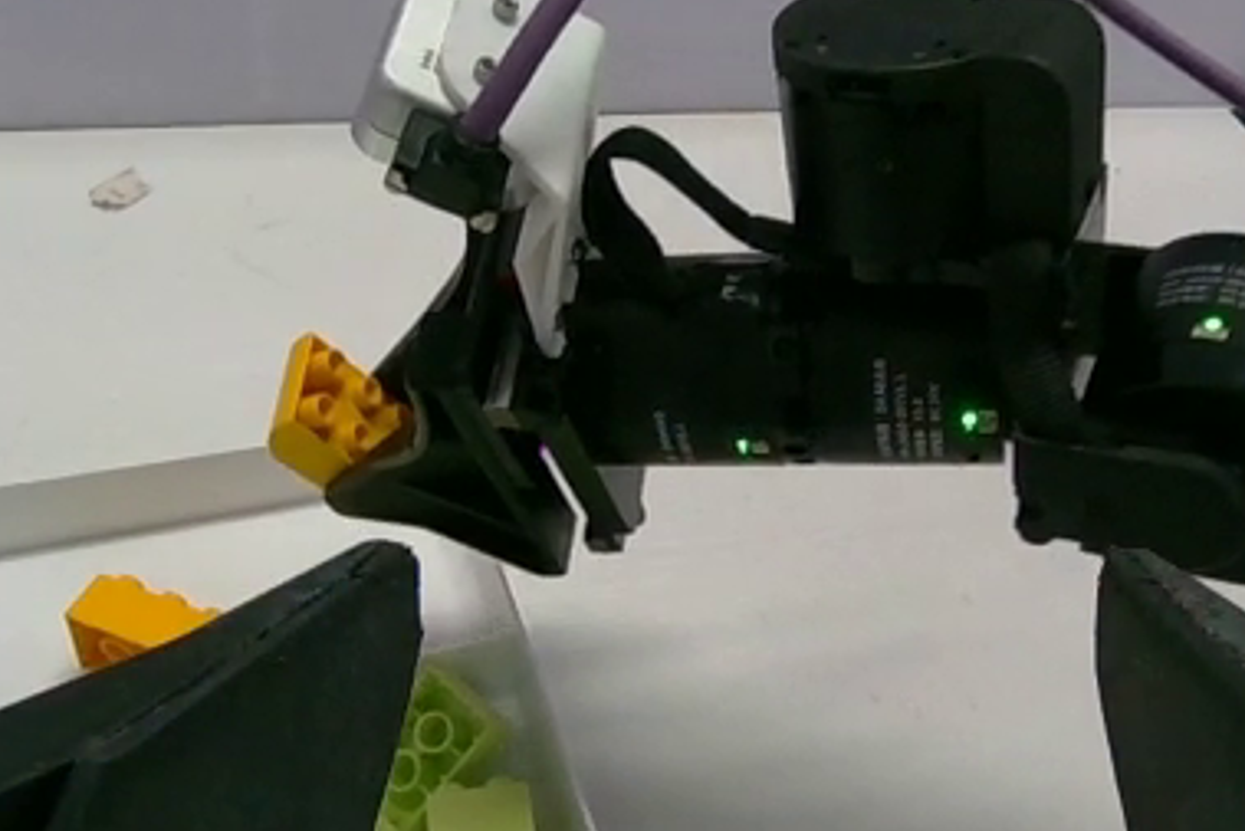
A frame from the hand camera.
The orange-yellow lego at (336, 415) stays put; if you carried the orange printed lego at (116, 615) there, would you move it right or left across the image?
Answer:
Right.
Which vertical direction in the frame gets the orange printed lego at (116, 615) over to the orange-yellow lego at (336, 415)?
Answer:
Up.
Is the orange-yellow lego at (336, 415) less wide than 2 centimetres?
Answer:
No.
